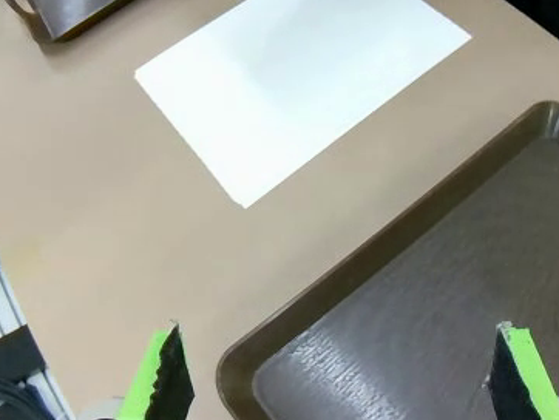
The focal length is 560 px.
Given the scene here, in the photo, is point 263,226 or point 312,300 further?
point 263,226

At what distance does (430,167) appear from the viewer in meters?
0.48

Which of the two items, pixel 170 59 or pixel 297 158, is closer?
pixel 297 158

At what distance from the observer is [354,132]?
0.51 metres

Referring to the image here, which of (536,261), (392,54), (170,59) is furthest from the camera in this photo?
(170,59)

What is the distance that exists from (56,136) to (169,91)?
13.5cm

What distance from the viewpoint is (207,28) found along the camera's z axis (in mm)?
602

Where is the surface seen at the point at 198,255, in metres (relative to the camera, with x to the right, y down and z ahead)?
(-0.071, 0.040, 0.487)

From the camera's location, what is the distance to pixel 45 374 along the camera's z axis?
23.80 inches

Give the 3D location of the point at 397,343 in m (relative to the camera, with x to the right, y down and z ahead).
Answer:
(0.090, 0.105, 0.419)

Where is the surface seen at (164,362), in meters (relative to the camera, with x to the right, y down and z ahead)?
(-0.027, 0.036, 0.126)

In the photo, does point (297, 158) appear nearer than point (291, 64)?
Yes

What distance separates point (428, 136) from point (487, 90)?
8.1cm

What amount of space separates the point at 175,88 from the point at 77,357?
28.7 cm

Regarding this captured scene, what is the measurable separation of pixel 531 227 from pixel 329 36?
28.7 cm

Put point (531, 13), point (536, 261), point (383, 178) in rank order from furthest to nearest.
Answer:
point (531, 13) > point (383, 178) > point (536, 261)

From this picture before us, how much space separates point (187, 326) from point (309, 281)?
0.360 ft

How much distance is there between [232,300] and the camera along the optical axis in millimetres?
463

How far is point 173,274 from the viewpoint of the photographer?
48.3 centimetres

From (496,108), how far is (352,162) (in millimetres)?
150

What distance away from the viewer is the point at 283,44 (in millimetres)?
573

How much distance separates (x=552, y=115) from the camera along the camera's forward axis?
45.7cm

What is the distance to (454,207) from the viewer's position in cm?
45.6
